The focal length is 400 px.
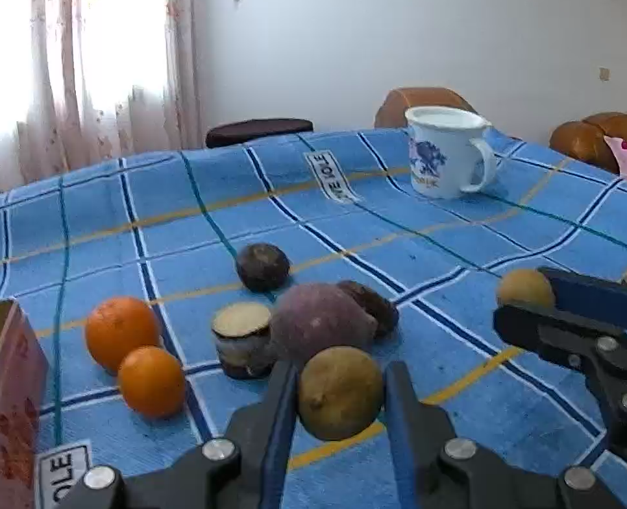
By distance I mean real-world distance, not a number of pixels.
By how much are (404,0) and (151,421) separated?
261.8 cm

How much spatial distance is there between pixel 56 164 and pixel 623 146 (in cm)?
287.2

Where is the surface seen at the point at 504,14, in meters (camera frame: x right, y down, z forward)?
(1.206, -1.596, 2.027)

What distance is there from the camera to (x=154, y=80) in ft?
6.20

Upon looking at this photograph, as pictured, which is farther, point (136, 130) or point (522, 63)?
point (522, 63)

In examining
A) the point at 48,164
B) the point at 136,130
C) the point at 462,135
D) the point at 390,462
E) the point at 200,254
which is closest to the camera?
the point at 390,462

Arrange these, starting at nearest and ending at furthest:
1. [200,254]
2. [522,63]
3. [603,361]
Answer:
[603,361] < [200,254] < [522,63]

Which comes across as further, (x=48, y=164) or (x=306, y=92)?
(x=306, y=92)

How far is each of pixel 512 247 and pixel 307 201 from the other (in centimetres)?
22.2

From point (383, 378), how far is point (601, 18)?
3.22m

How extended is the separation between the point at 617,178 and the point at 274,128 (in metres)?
1.91

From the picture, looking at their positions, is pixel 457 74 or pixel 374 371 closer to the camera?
pixel 374 371

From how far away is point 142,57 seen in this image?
1.78 metres

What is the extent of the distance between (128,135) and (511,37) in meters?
2.36

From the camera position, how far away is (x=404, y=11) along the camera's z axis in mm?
2110

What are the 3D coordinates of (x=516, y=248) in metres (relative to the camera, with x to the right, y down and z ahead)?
(0.184, -0.007, 0.327)

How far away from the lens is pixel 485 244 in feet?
1.08

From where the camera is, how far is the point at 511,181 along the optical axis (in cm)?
43.9

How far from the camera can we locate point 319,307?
179 mm

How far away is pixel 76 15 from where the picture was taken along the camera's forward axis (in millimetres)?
1149

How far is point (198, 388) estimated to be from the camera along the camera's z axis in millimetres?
194

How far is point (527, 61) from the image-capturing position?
214.1cm

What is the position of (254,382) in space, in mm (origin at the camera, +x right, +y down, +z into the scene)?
(-31, 67, 199)
